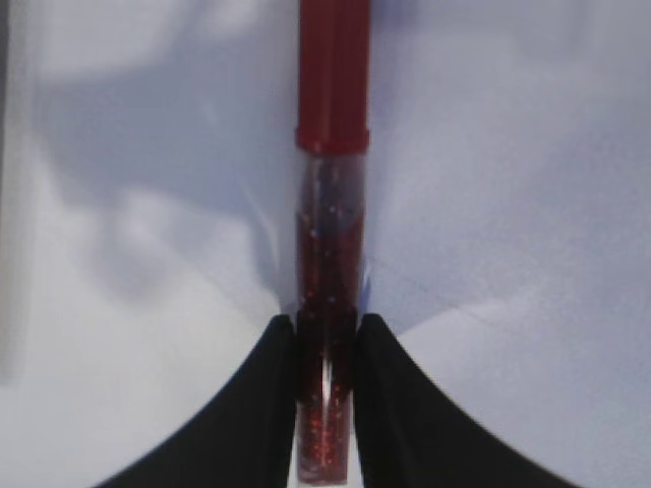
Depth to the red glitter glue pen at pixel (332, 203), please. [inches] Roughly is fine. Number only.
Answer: 4
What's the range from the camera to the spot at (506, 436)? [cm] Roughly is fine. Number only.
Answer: 14
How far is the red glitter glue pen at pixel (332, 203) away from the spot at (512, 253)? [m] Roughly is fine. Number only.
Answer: 0.05
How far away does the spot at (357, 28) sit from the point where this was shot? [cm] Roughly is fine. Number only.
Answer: 8
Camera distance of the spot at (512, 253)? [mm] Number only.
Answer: 114
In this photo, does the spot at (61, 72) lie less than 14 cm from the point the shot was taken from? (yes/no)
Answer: Yes
